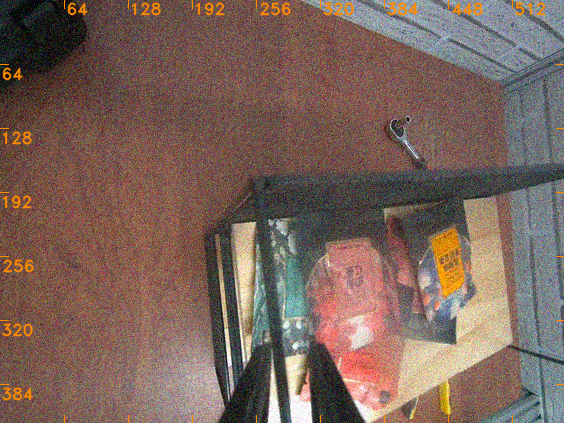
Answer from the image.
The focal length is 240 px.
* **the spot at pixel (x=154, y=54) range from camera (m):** 0.301
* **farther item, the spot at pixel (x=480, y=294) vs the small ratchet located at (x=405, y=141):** small ratchet located at (x=405, y=141)
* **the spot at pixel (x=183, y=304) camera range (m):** 0.290
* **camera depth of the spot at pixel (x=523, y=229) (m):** 0.586
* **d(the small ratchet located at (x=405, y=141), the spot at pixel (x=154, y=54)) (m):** 0.409
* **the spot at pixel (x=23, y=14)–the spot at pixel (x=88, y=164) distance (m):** 0.122
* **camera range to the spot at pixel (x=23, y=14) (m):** 0.210
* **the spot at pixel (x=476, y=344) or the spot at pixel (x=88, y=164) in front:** spot at pixel (x=476, y=344)
